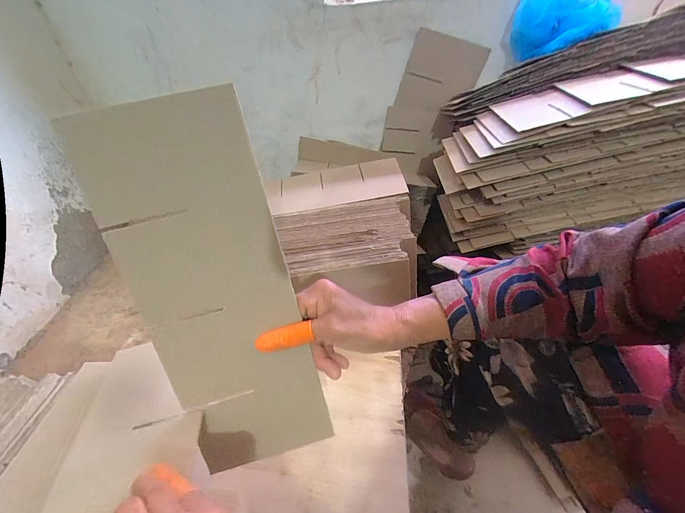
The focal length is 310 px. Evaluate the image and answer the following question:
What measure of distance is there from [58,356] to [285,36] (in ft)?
2.523

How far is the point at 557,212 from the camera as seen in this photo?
60.4 cm

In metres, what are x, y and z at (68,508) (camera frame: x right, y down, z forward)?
(-0.230, 0.212, 0.257)

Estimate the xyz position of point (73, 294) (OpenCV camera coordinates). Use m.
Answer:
(-0.615, 0.087, 0.699)

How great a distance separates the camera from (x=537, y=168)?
0.543m

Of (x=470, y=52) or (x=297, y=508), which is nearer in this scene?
(x=297, y=508)

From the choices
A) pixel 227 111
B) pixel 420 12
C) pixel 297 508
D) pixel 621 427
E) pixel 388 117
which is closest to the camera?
pixel 227 111

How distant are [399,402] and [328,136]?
650mm

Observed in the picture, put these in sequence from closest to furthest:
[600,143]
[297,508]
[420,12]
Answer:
[297,508] → [600,143] → [420,12]

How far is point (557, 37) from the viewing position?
0.585m

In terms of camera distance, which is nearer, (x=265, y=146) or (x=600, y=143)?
(x=600, y=143)

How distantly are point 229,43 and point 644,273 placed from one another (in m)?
0.863

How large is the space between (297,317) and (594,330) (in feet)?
0.892

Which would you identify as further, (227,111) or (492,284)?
(492,284)

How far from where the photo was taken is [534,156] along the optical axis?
534 millimetres

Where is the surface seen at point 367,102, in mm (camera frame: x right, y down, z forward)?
(62, -385, 764)

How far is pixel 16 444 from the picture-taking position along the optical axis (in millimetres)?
332

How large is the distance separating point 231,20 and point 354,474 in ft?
2.849

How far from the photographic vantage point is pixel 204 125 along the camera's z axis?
0.239 meters

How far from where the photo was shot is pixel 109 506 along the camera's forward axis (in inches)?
10.19

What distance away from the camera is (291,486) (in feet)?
1.270

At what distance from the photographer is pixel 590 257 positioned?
27.4cm
